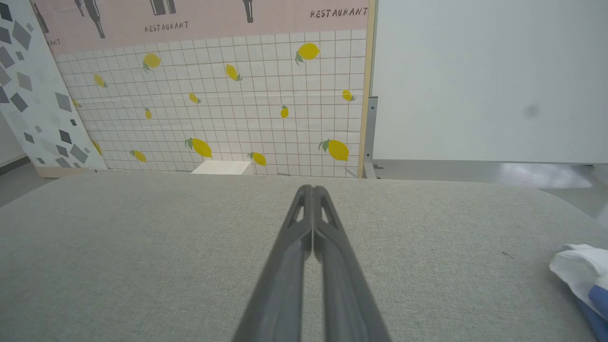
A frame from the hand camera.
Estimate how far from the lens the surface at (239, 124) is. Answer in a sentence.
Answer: Its depth is about 907 mm.
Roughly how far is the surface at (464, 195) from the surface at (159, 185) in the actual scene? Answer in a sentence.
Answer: I get 530 mm.
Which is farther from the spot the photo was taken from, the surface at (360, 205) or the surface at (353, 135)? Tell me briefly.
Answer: Probably the surface at (353, 135).
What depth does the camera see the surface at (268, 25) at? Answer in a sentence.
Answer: It's 726 mm away.
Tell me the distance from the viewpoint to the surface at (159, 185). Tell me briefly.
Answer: 431 mm from the camera.
